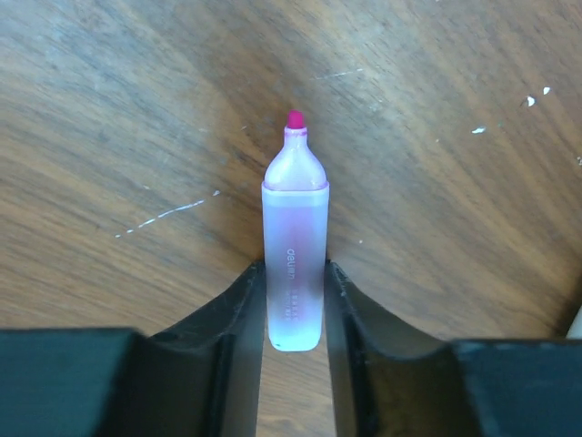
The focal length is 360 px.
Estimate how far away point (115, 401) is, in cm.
3.2
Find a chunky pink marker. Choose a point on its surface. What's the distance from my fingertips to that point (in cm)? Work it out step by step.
Where the fingertips would meet: at (294, 267), depth ≈ 14.9 cm
Chunky pink marker: at (296, 187), depth ≈ 12.0 cm
Ahead = object depth - fingertip depth = 12.0 - 14.9 = -2.9 cm
Right of the fingertips ≈ 0.1 cm
Down from the fingertips ≈ -3.0 cm
Total distance = sqrt(ahead^2 + right^2 + down^2) = sqrt((-2.9)^2 + 0.1^2 + (-3.0)^2) = 4.2 cm
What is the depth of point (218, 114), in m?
0.118
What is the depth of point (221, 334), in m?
0.073
